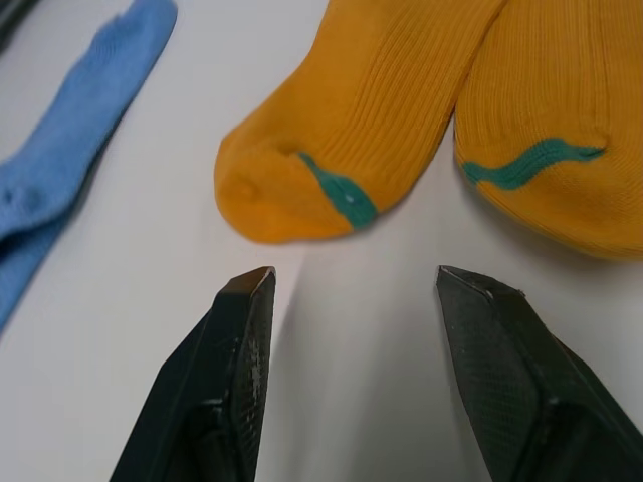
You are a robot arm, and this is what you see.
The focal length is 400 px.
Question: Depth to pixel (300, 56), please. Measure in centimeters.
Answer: Approximately 17.8cm

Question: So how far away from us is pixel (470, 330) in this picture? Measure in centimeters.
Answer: Approximately 7.8cm

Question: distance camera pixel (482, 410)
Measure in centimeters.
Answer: Approximately 7.3cm

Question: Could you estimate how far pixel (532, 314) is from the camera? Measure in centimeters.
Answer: Approximately 6.9cm

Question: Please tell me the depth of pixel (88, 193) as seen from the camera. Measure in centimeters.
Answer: Approximately 20.1cm

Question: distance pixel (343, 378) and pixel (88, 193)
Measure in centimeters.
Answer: Approximately 16.7cm

